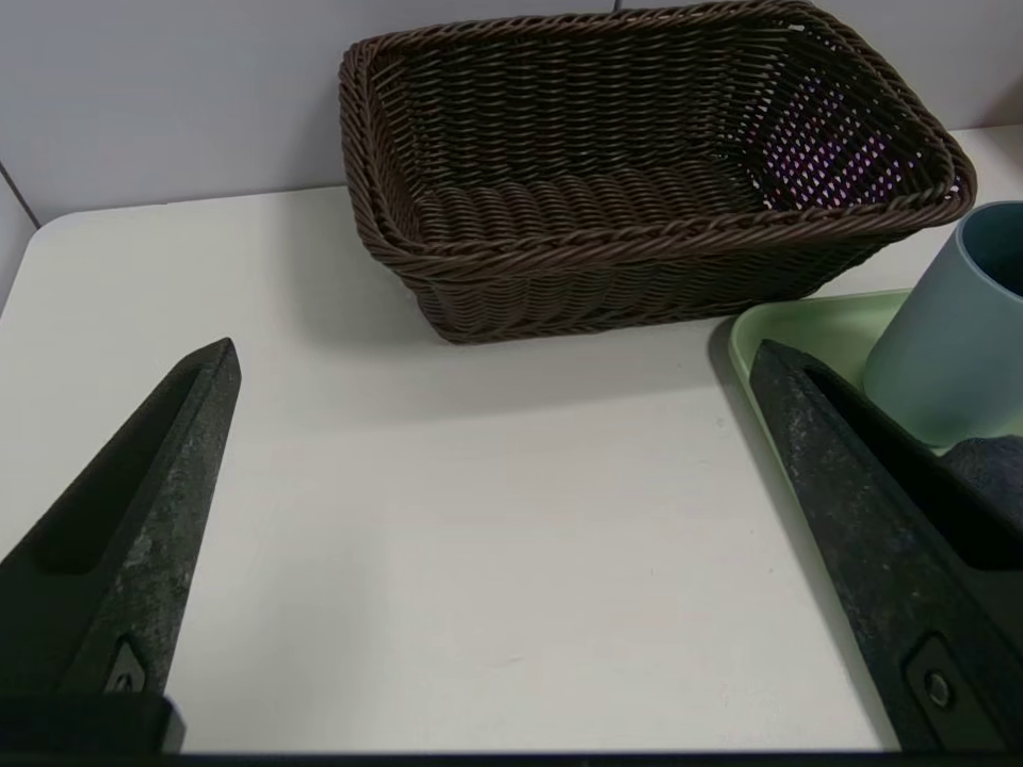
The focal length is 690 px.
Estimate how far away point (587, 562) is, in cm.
31.5
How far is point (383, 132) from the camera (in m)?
0.407
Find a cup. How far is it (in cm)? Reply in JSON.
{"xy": [1010, 312], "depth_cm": 26.8}
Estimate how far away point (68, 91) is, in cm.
41.8
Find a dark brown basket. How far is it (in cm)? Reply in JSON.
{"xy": [636, 166], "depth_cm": 47.1}
